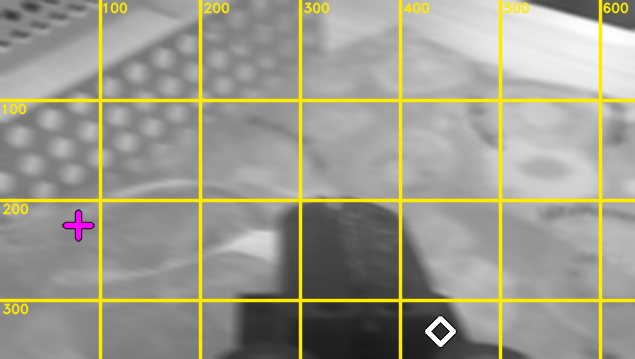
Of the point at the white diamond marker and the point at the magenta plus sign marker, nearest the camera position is the point at the white diamond marker.
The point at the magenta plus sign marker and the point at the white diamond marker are 25 cm apart.
